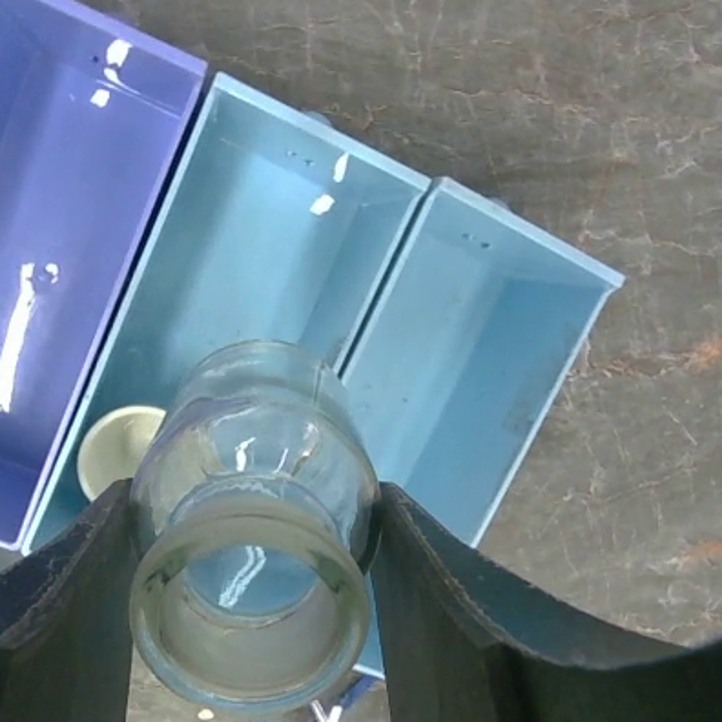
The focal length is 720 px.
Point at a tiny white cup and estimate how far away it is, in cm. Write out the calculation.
Position in the image: (115, 443)
Edge pixels: (87, 497), (136, 405)
Span in pixels = sqrt((136 - 87)**2 + (497 - 405)**2) = 104 px
Physical span ~ 3.9 cm
Distance from the camera = focal length * physical span / span in pixels = 720 * 3.9 / 104 = 27.0 cm
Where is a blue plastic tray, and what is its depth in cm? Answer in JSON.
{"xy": [55, 115], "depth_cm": 27.8}
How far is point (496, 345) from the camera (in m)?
0.295
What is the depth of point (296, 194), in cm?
29.2
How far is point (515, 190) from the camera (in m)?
0.306
